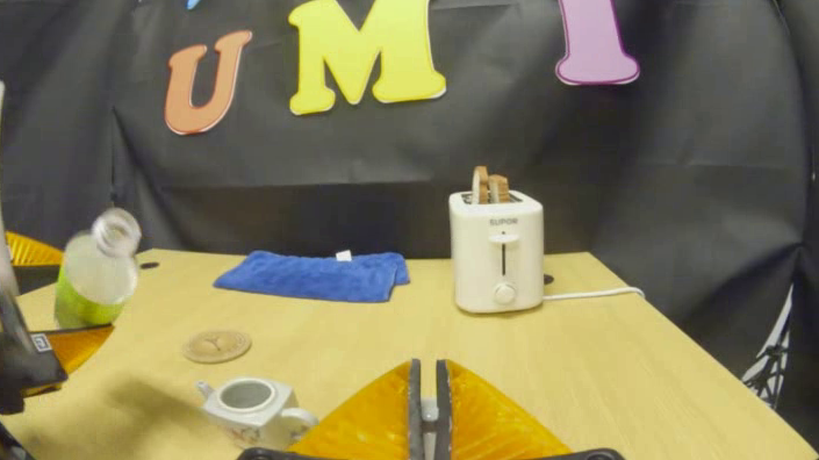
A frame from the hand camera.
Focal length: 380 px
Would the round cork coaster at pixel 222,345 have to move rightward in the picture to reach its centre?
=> yes
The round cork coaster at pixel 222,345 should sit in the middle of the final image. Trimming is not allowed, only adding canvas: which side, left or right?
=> left
